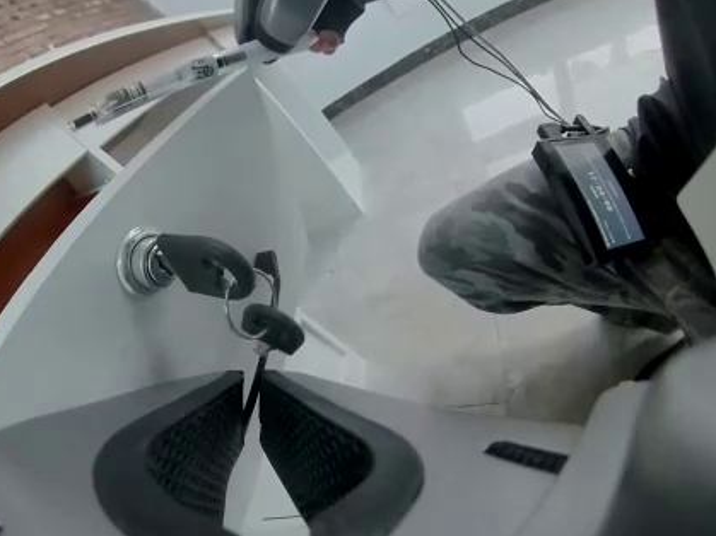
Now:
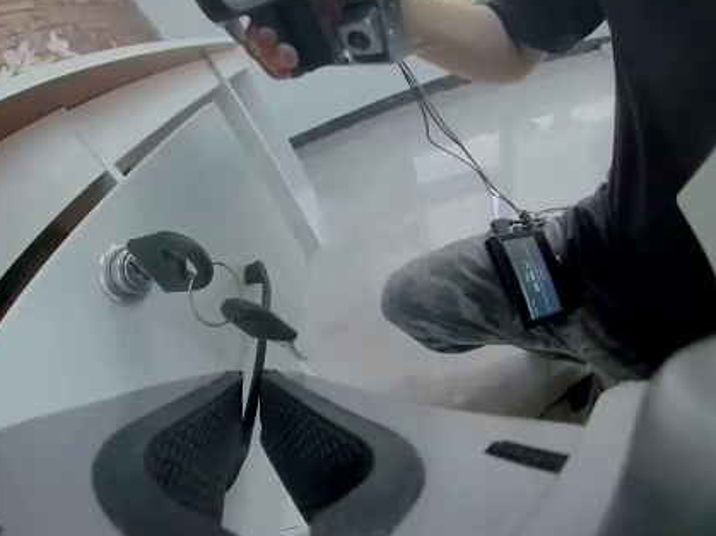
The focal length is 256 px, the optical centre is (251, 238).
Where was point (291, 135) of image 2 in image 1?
[324, 105]
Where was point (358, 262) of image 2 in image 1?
[402, 226]
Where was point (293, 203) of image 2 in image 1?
[324, 171]
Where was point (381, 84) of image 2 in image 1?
[414, 32]
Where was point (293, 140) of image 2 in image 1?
[327, 110]
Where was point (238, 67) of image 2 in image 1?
hidden
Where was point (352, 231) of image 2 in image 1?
[395, 194]
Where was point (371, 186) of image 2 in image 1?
[413, 144]
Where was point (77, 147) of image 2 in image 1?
[61, 135]
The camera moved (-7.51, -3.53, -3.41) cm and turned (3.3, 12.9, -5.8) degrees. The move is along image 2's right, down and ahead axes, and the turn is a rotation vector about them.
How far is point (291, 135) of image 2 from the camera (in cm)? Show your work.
In image 1: (324, 105)
Lens distortion: too large to triangulate
Depth by eye ≈ 183.1 cm
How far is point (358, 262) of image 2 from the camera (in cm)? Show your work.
In image 1: (402, 226)
Lens distortion: too large to triangulate
Depth by eye ≈ 82.2 cm
